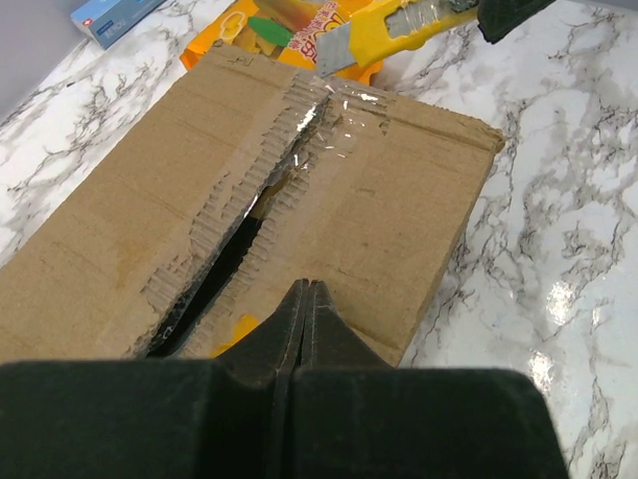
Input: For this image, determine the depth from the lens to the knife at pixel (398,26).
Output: About 173 mm
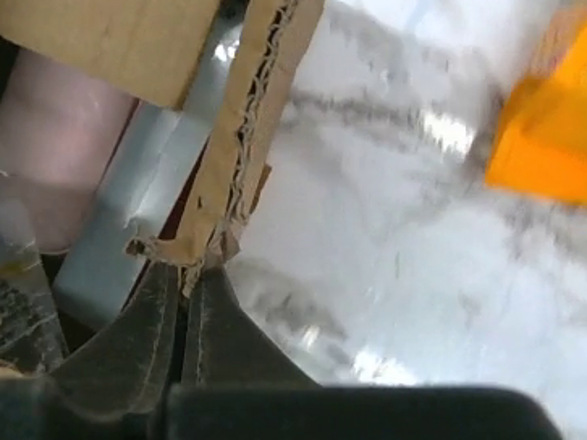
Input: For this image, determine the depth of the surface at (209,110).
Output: About 206 mm
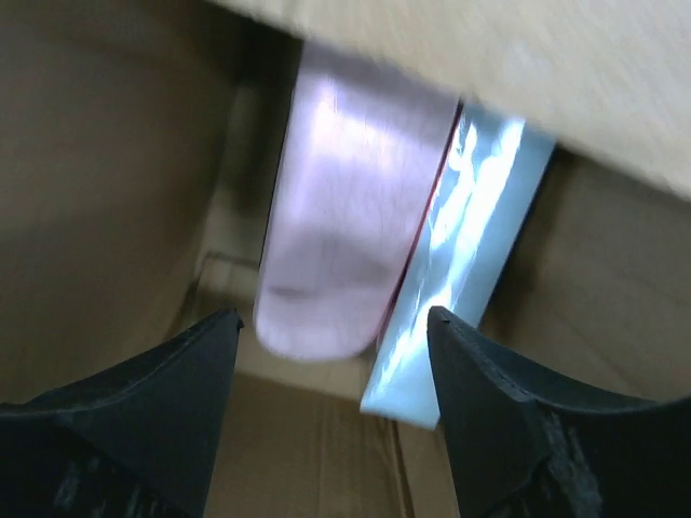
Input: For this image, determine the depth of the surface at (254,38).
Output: About 209 mm
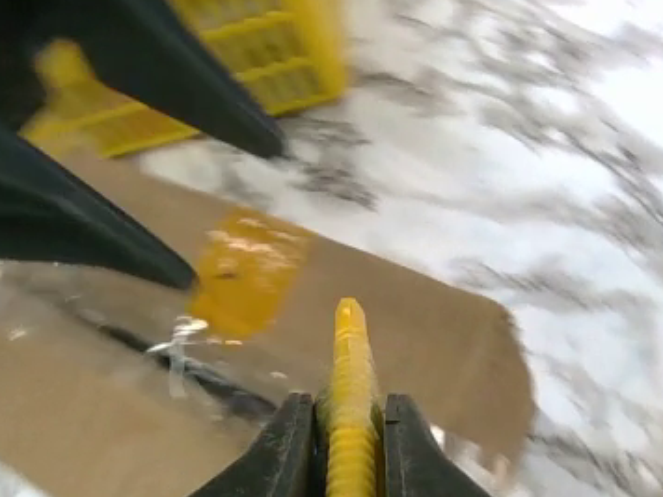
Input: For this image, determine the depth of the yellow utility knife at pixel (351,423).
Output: About 123 mm
